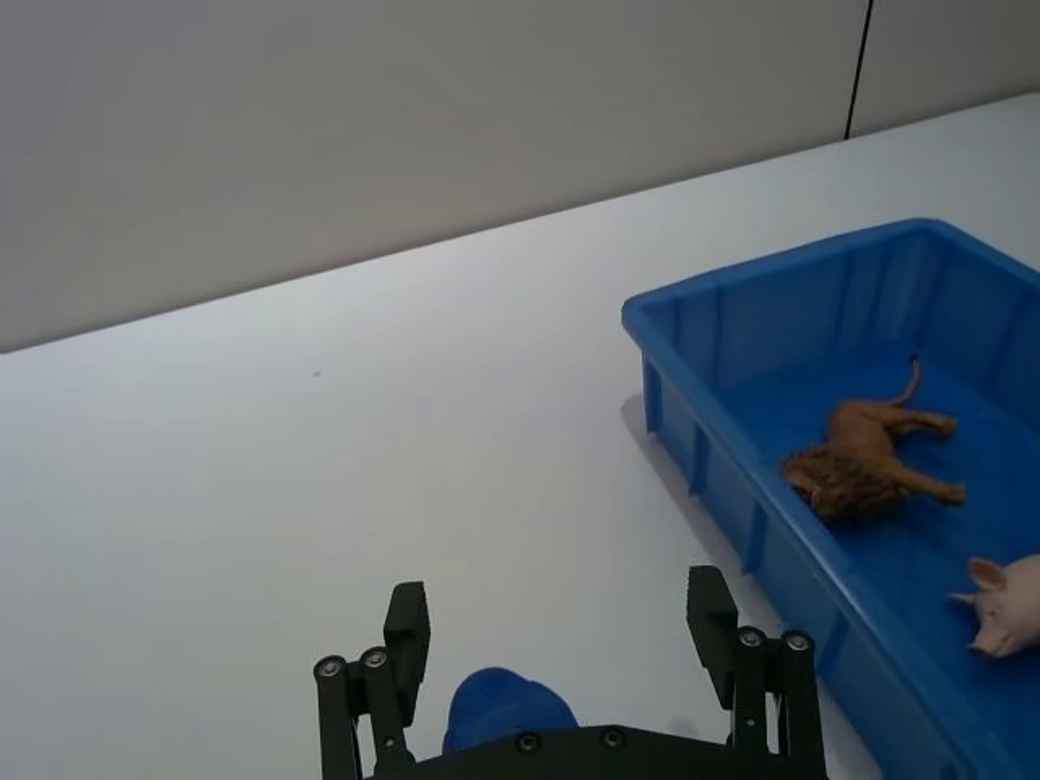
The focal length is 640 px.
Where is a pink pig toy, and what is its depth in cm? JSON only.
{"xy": [1005, 602], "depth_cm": 22.1}
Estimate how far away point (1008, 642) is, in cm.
21.9
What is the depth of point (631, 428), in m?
0.345
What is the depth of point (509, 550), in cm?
29.7
